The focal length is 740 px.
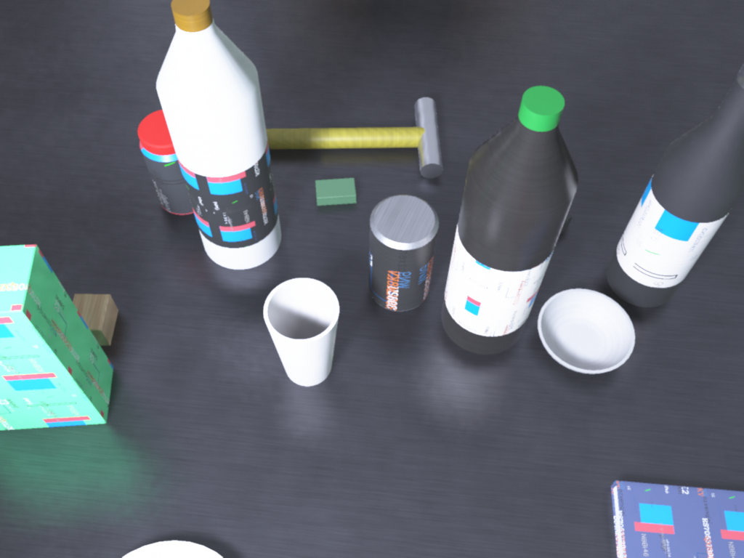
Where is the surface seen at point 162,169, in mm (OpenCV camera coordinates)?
(-223, -116, 787)

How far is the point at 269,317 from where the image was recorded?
2.200 feet

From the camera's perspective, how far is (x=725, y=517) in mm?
662

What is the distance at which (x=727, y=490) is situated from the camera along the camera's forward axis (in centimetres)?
67.6

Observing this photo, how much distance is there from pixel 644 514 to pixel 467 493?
0.157 metres

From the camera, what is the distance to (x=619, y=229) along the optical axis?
85.7cm

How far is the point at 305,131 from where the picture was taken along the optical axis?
0.899 meters

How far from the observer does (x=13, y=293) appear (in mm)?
547

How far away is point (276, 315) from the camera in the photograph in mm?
694

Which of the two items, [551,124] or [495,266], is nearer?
[551,124]

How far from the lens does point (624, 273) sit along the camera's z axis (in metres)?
0.780

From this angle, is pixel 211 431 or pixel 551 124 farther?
pixel 211 431

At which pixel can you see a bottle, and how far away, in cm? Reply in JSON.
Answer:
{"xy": [508, 225], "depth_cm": 58.4}

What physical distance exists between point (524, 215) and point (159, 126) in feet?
1.354

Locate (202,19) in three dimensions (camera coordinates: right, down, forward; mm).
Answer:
(-133, -203, 581)

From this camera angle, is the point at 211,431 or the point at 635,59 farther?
the point at 635,59

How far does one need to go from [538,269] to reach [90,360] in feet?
1.359

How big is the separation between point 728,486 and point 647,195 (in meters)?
0.284
